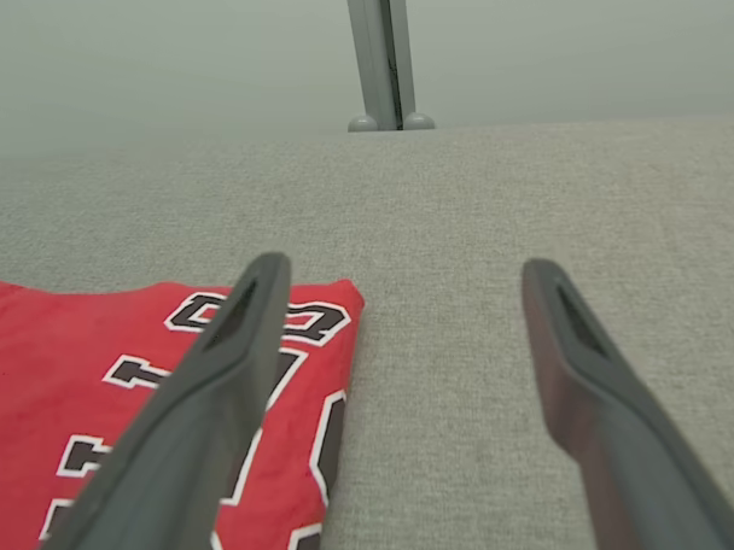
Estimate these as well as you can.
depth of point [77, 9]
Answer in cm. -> 70.4 cm, roughly.
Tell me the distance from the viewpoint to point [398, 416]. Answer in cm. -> It's about 22.1 cm away.
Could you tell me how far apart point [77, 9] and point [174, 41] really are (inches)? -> It's about 4.7 in.
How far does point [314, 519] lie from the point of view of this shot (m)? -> It's 0.183 m away.
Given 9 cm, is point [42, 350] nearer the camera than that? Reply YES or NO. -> NO
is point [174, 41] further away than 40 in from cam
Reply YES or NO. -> NO
